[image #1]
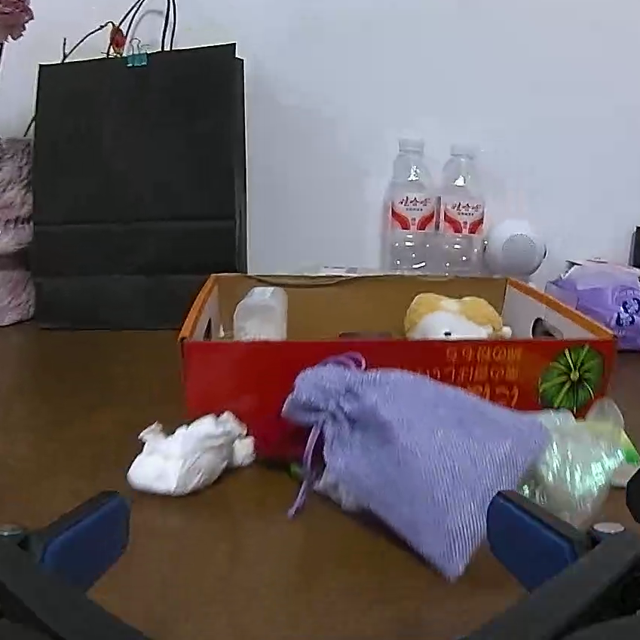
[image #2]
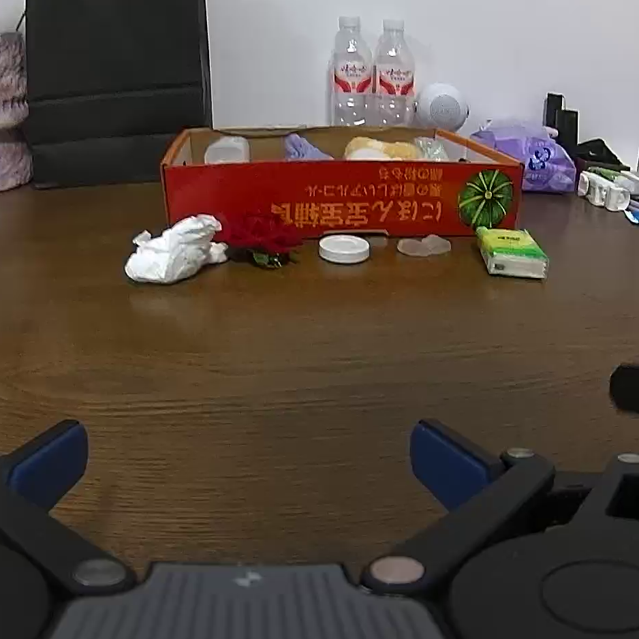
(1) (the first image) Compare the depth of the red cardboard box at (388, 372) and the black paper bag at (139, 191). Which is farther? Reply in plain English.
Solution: the black paper bag
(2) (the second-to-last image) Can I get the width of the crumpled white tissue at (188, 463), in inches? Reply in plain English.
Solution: 1.5 inches
